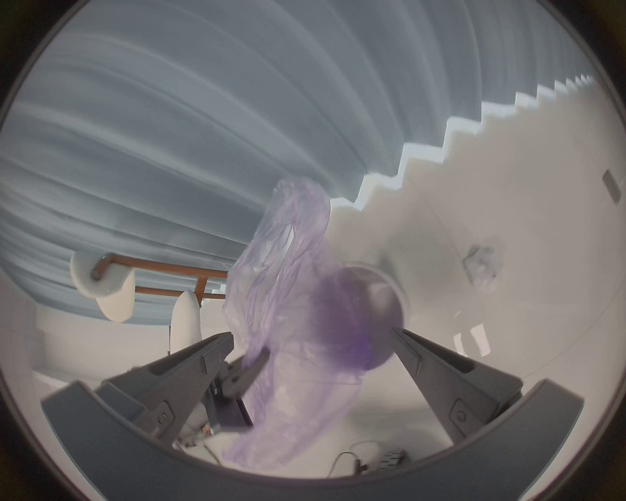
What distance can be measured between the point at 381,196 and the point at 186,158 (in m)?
0.600

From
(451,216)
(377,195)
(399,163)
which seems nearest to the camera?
(451,216)

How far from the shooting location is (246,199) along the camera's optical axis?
0.572m

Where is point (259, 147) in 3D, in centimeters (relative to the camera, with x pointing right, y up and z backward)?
(-15.1, 29.3, -41.9)

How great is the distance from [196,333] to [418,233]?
69.8cm

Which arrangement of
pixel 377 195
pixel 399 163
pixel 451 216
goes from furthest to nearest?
1. pixel 377 195
2. pixel 399 163
3. pixel 451 216

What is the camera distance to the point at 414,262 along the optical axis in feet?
1.481

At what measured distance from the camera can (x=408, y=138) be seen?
445 millimetres

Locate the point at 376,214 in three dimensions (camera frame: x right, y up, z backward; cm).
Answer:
(22.3, 12.9, -55.5)

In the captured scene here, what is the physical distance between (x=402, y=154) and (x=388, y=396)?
2.684 ft

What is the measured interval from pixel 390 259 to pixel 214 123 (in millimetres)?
629

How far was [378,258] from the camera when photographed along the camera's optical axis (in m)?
0.527

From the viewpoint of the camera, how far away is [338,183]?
50.5 cm

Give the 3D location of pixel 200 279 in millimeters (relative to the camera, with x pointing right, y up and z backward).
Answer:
(-365, -89, -483)

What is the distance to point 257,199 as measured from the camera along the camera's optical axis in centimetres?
48.8

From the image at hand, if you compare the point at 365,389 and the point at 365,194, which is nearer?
the point at 365,389

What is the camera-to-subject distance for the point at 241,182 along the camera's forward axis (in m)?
0.434

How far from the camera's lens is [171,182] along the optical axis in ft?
1.320

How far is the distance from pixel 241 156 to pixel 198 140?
0.124m

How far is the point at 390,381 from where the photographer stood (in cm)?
40.9

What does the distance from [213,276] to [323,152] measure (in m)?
0.501

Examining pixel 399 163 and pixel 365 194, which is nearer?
pixel 399 163

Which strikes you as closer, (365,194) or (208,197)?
(208,197)
